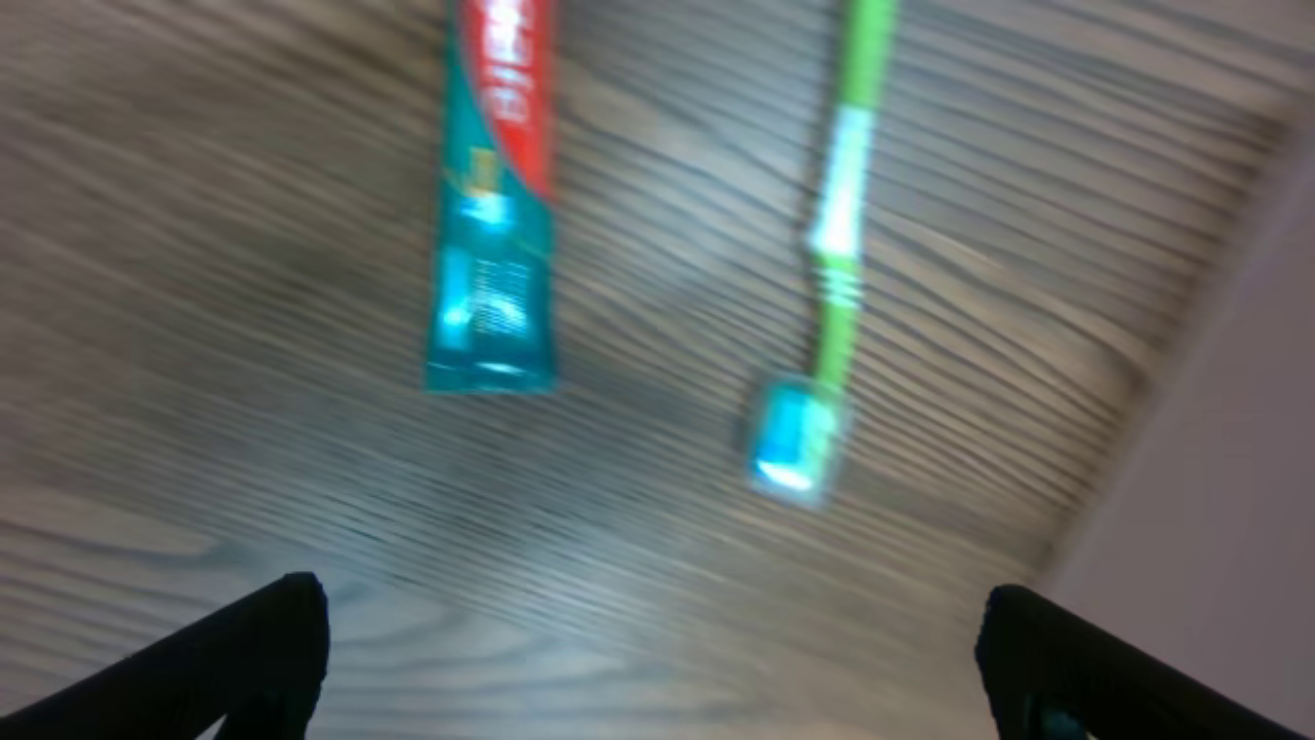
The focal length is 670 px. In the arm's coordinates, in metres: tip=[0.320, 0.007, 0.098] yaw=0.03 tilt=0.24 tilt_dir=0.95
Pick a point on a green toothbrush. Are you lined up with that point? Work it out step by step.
Green toothbrush: at (806, 412)
Going straight down, the gripper lands at: (604, 396)
Error right in the picture ≈ 0.059 m
Error up in the picture ≈ -0.005 m
Picture right, in the arm's axes = (cos(yaw), sin(yaw)) = (cos(0.03), sin(0.03)) = (1.000, 0.030)
Picture up, in the arm's axes = (-sin(yaw), cos(yaw)) = (-0.030, 1.000)
Move = error right × picture right + error up × picture up = 0.059 × (1.000, 0.030) + (-0.005) × (-0.030, 1.000) = (0.059, -0.003) m
Goal = tip + move = (0.320, 0.007) + (0.059, -0.003) = (0.379, 0.004) m
Distance to move = √(0.059² + (-0.003)²) = 0.059 m
Lined up (within 0.02 m)? 0.059 ≥ 0.02, so no
